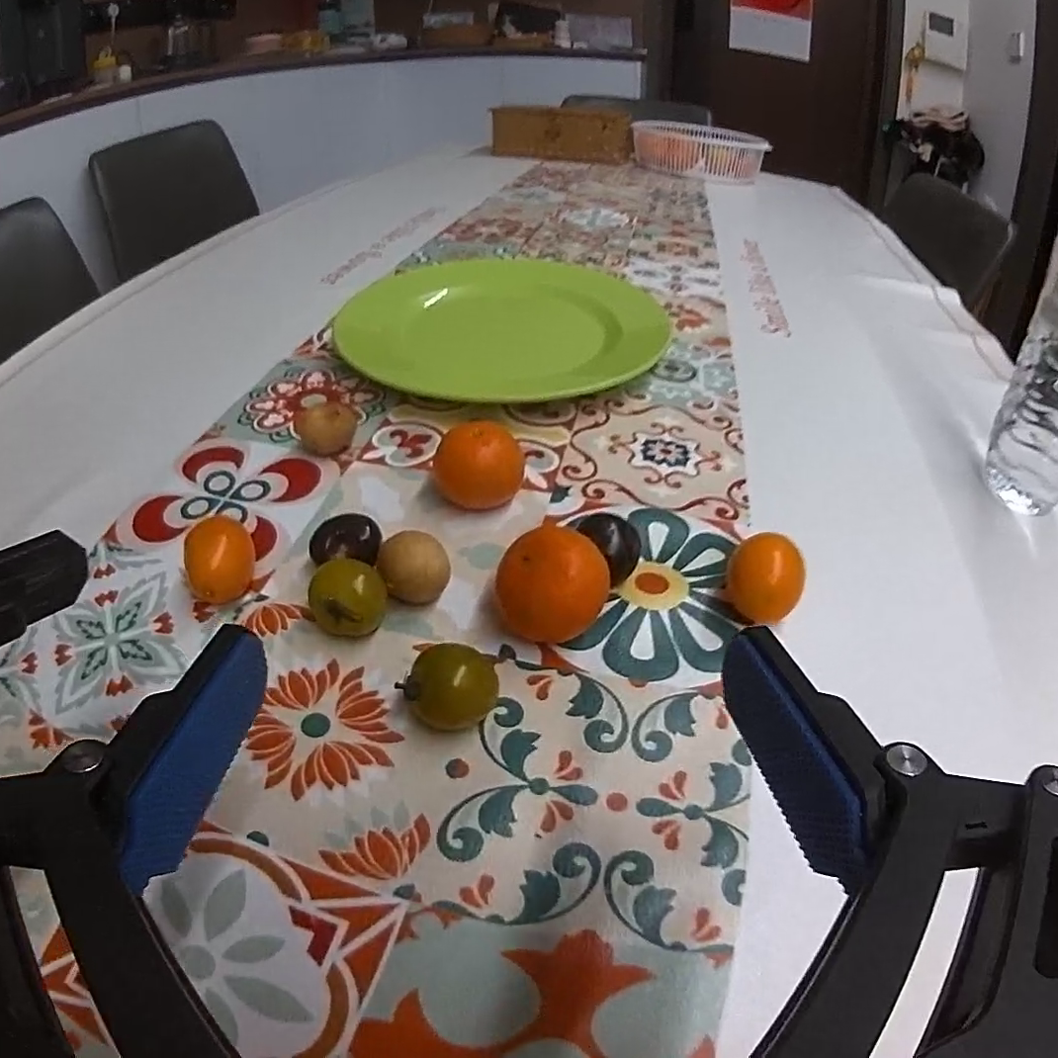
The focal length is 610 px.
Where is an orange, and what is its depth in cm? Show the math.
Pixel: (477, 466)
Edge pixels: (432, 465), (524, 465)
Apparent span = 524 − 432 = 92 px
True span ≈ 3.9 cm
Distance from the camera = focal length × true span ÷ apparent span = 610 × 3.9 ÷ 92 = 25.9 cm
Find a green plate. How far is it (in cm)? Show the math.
Pixel: (472, 327)
Edge pixels: (333, 330), (669, 330)
Apparent span = 669 − 333 = 336 px
True span ≈ 21.4 cm
Distance from the camera = focal length × true span ÷ apparent span = 610 × 21.4 ÷ 336 = 38.9 cm
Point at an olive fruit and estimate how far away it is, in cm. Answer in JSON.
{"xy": [345, 533], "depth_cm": 22.5}
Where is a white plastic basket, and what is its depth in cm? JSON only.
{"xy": [713, 153], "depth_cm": 93.1}
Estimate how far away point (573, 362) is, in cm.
36.6
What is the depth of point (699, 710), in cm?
18.5
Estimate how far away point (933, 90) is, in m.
1.517
